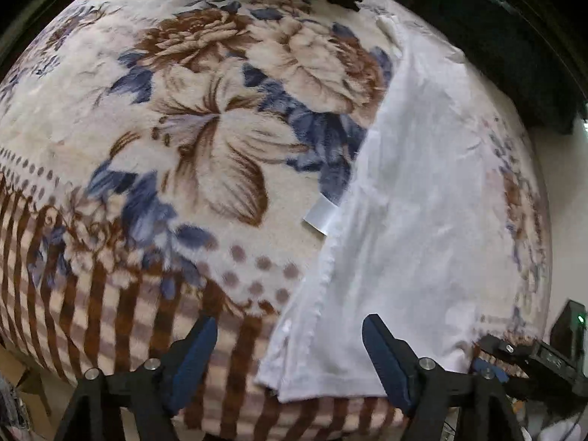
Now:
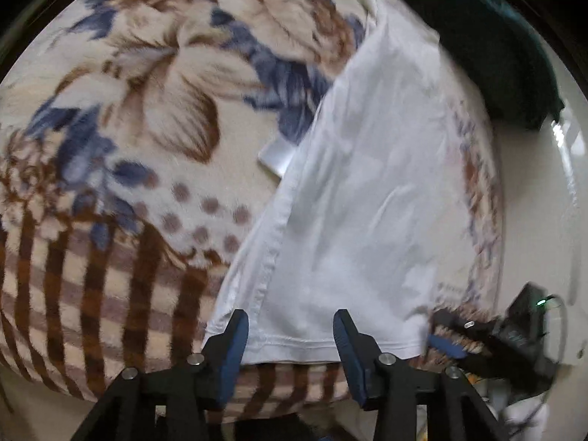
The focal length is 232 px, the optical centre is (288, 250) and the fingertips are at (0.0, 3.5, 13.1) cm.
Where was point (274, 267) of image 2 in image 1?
[319, 316]
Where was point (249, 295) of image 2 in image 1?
[299, 339]
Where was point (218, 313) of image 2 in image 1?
[270, 352]
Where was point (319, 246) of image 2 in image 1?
[360, 295]
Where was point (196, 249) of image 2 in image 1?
[252, 301]
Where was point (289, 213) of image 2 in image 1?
[331, 269]
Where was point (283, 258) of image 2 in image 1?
[327, 308]
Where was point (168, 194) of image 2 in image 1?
[226, 255]
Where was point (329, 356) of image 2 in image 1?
[368, 390]
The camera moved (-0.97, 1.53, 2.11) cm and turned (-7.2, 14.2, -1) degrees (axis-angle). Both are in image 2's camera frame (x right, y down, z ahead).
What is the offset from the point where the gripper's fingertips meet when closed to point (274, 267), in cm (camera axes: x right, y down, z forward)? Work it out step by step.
In image 1: (319, 316)
Lens distortion: too large to triangulate
Depth by eye ≈ 14.2 cm
Right of the camera = (x − centre x) × depth / focal length = (274 − 288) × 14.2 / 232 = -0.9 cm
Down from the camera = (y − centre y) × depth / focal length = (267 − 250) × 14.2 / 232 = 1.0 cm
From the fingertips = (right, down, depth) − fingertips = (-0.9, 1.0, 14.2) − (0.0, 3.5, 13.1) = (-0.9, -2.5, 1.1) cm
Between the fingers? no
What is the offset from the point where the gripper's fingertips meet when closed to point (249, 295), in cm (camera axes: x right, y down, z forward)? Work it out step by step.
In image 1: (299, 339)
Lens distortion: too large to triangulate
Depth by eye ≈ 13.5 cm
Right of the camera = (x − centre x) × depth / focal length = (249 − 288) × 13.5 / 232 = -2.3 cm
Down from the camera = (y − centre y) × depth / focal length = (295 − 250) × 13.5 / 232 = 2.6 cm
From the fingertips = (right, down, depth) − fingertips = (-2.3, 2.6, 13.5) − (0.0, 3.5, 13.1) = (-2.3, -0.9, 0.4) cm
Between the fingers? maybe
